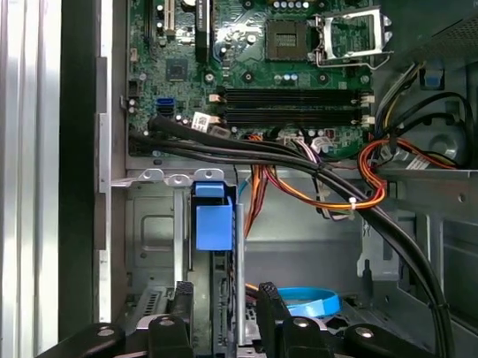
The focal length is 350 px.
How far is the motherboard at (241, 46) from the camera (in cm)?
35.0
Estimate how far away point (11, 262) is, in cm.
35.9
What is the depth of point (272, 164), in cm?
28.6
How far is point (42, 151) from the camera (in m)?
0.36
